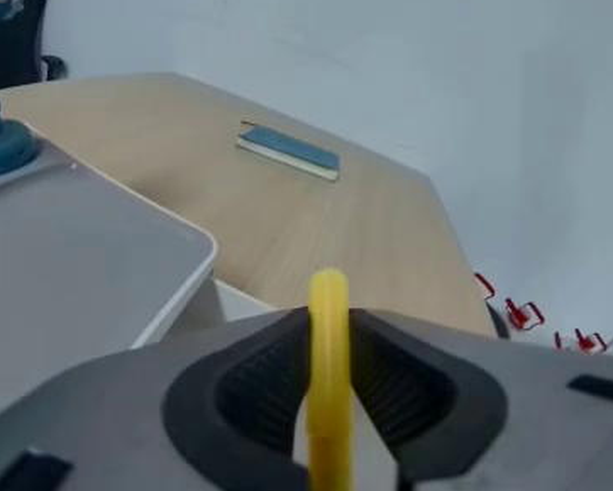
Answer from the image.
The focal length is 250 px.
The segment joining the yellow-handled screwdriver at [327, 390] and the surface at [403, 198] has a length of 52.3cm.
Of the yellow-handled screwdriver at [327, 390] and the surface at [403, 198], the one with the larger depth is the surface at [403, 198].
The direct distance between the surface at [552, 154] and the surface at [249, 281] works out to 100.4cm.
